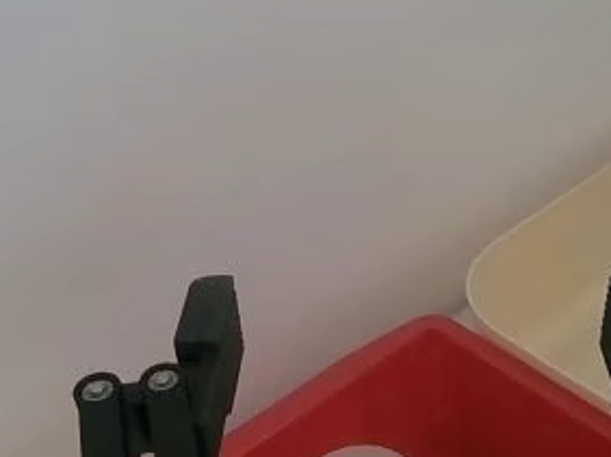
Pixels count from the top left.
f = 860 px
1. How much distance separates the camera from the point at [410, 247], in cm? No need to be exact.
49 centimeters or so.
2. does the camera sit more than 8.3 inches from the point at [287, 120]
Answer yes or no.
Yes.
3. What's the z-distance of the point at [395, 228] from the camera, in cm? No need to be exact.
Approximately 47 centimeters.
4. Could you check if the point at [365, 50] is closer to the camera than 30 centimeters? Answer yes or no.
No.
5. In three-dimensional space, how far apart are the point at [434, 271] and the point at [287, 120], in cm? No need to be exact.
Estimated: 15 centimeters.
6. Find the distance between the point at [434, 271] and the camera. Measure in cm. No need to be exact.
It's 50 centimeters away.
